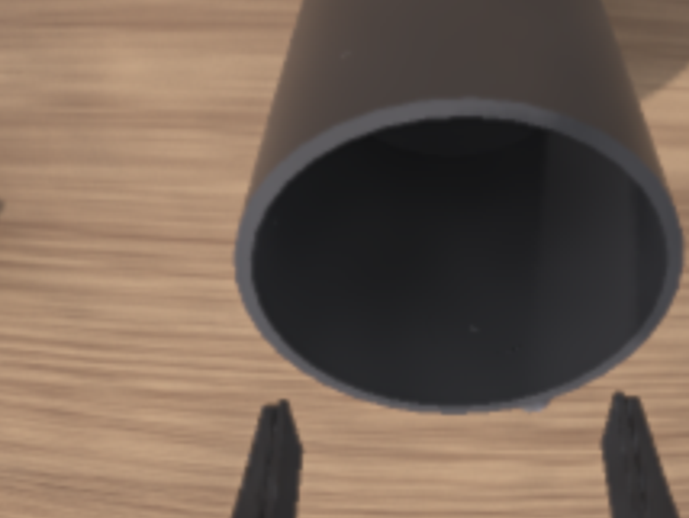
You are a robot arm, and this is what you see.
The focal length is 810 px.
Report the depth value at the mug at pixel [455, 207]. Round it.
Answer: 8 inches.
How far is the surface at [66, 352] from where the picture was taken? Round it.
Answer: Approximately 13 inches.
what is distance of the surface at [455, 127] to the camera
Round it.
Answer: 9 inches or so.
